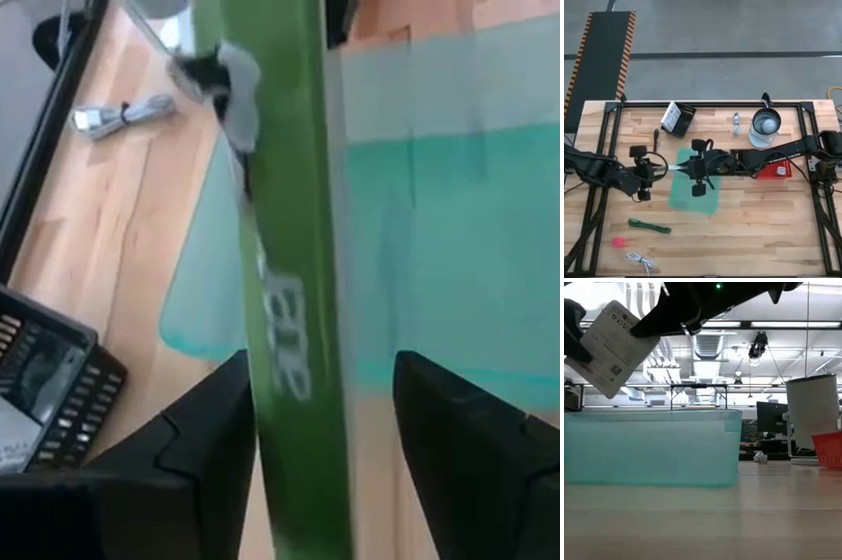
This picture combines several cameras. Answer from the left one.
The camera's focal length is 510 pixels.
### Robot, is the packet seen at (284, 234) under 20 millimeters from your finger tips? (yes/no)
no

